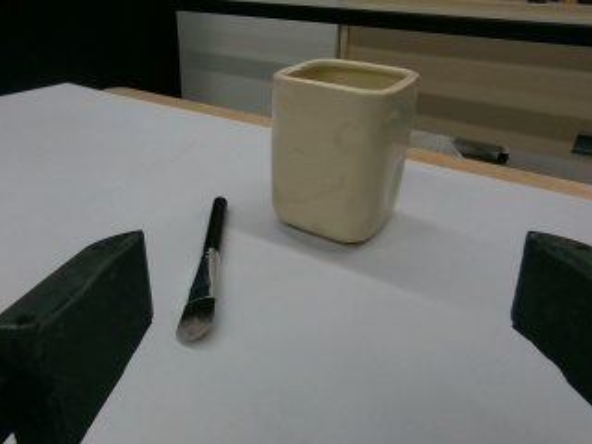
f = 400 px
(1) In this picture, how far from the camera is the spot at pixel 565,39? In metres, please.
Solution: 0.874 m from the camera.
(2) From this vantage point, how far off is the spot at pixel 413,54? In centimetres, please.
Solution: The camera is 132.5 cm from the spot at pixel 413,54.
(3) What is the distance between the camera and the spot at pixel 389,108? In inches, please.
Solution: The depth is 8.9 in.
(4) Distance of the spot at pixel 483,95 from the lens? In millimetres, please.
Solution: Its depth is about 1279 mm.
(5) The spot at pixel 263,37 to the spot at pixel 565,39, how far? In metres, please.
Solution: My estimate is 1.042 m.
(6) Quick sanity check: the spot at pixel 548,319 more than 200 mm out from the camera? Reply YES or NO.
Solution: NO
